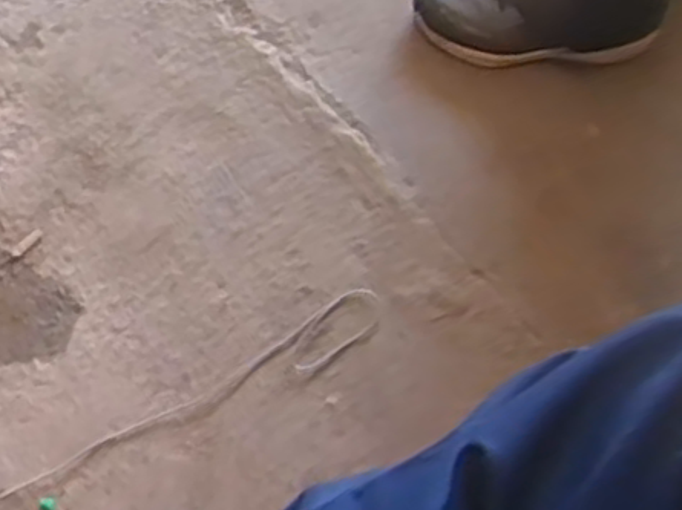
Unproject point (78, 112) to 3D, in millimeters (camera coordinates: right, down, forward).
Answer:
(-287, -156, 1016)

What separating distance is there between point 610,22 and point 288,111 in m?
0.430

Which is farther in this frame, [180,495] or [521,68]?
[521,68]

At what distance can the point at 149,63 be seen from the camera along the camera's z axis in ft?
3.421

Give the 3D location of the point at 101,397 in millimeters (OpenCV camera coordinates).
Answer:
(-232, 138, 919)

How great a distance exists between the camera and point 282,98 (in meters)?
1.051

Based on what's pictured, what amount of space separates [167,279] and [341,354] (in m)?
0.191

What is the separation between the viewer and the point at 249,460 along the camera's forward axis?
0.918 metres

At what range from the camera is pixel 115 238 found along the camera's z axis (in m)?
0.971

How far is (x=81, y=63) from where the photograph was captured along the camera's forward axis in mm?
1036

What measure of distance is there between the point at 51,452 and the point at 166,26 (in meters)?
0.488

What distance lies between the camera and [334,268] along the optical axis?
38.83 inches

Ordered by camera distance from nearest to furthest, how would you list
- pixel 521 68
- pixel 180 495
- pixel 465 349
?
pixel 180 495
pixel 465 349
pixel 521 68

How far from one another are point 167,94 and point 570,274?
46.9cm

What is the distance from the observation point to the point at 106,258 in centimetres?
96.4

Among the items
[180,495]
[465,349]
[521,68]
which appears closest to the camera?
[180,495]

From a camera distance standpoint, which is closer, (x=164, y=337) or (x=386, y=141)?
(x=164, y=337)

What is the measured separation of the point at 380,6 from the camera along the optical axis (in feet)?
3.949

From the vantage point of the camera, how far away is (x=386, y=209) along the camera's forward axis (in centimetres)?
101.9

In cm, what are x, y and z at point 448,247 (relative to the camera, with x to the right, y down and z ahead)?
(11.1, -0.9, 102.2)

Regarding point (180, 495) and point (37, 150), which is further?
point (37, 150)

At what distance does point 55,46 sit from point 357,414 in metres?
0.521

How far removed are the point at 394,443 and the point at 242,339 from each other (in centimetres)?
17.8
